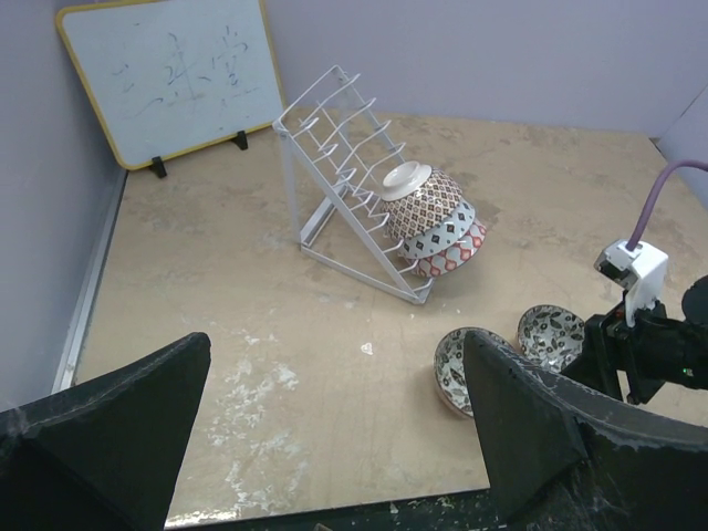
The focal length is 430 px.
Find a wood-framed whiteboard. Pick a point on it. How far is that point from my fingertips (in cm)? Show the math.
Where the fingertips would meet: at (335, 341), depth ≈ 14.8 cm
Wood-framed whiteboard: at (178, 74), depth ≈ 64.3 cm
Ahead = object depth - fingertip depth = 64.3 - 14.8 = 49.5 cm
Right of the fingertips ≈ -26.5 cm
Down from the fingertips ≈ -31.8 cm
Distance = √(ahead² + right² + down²) = √(49.5² + (-26.5)² + (-31.8)²) = 64.5 cm
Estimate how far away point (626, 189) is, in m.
0.879
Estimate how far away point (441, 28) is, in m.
0.768
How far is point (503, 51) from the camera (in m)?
0.819
